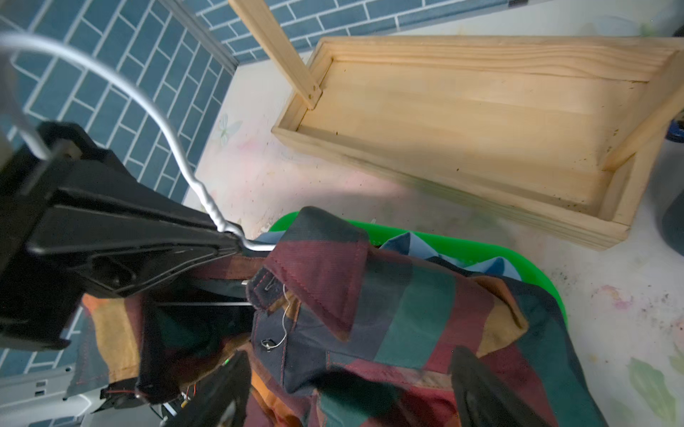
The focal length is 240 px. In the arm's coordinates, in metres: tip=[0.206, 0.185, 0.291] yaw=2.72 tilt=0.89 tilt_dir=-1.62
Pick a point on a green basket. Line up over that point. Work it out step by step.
Green basket: pixel (471, 252)
Where the gripper would land: (429, 327)
Error right in the image ≈ 0.062 m
Error up in the image ≈ 0.075 m
Image right, in the arm's axes = (cos(yaw), sin(yaw)) = (cos(2.72), sin(2.72)) = (-0.912, 0.409)
Image up, in the arm's axes = (-sin(yaw), cos(yaw)) = (-0.409, -0.912)
Move = error right × image right + error up × image up = 0.062 × (-0.912, 0.409) + 0.075 × (-0.409, -0.912) = (-0.087, -0.043) m
Goal = tip + move = (0.206, 0.185) + (-0.087, -0.043) = (0.119, 0.142) m
Distance to move = √((-0.087)² + (-0.043)²) = 0.097 m
Already lined up (within 0.02 m)? 0.097 ≥ 0.02, so no
